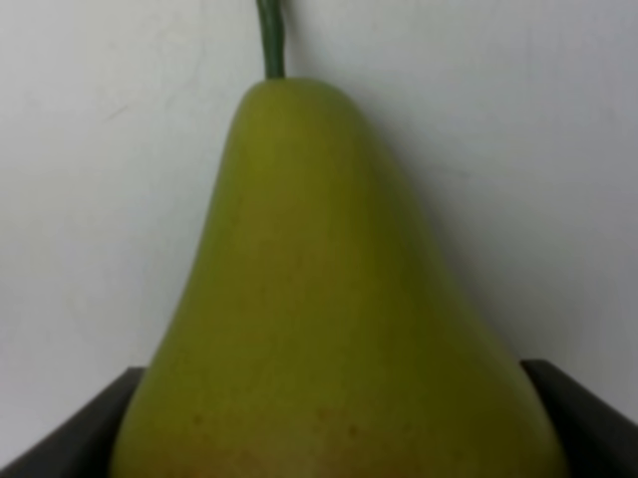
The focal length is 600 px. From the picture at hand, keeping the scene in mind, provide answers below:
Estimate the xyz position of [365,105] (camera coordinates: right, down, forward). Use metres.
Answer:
(0.009, -0.027, 0.116)

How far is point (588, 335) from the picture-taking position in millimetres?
128

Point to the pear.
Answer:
(329, 300)

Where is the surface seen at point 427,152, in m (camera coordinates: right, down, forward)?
(0.021, -0.018, 0.118)

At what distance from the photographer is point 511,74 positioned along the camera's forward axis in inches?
4.46

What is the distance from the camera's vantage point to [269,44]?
0.358 feet

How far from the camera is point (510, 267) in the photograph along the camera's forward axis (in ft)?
0.410

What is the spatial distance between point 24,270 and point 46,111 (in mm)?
34

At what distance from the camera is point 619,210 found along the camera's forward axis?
0.121 meters

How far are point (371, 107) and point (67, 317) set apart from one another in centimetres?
7.7

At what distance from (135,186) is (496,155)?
0.235 feet

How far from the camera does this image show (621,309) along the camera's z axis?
12.6 cm

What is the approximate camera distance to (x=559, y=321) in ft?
0.418

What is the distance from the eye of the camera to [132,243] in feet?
0.406

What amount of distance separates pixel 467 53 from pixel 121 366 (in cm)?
9.7
